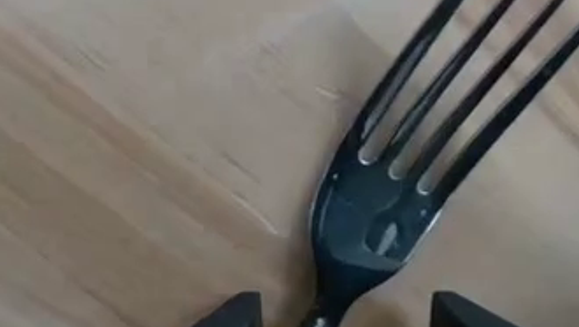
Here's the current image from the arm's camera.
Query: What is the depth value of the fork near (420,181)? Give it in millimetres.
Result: 101
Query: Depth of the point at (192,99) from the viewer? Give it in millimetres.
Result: 94
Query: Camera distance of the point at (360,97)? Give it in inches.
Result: 3.8
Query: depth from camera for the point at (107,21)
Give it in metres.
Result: 0.090
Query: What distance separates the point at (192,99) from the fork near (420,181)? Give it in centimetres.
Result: 4.2
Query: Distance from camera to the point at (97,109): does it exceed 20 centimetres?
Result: No.
